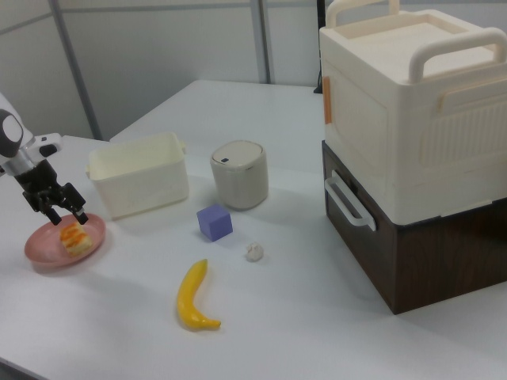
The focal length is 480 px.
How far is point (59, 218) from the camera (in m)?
1.14
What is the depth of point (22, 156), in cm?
97.8
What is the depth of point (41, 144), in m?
0.99
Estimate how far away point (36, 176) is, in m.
1.01
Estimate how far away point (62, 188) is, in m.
1.03
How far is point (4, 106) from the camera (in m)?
0.94
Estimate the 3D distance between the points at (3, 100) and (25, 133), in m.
0.08
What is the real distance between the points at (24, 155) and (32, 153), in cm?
1.5
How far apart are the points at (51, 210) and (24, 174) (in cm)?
13.1
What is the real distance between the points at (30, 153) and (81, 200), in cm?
14.5
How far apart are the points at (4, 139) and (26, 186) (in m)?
0.17
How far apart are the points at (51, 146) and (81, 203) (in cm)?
13.9
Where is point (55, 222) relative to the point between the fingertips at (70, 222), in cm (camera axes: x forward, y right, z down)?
1.3, -4.2, 0.1
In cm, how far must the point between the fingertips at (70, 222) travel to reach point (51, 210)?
5.5
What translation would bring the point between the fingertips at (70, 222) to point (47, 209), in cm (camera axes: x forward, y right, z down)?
0.0, -5.3, -3.0
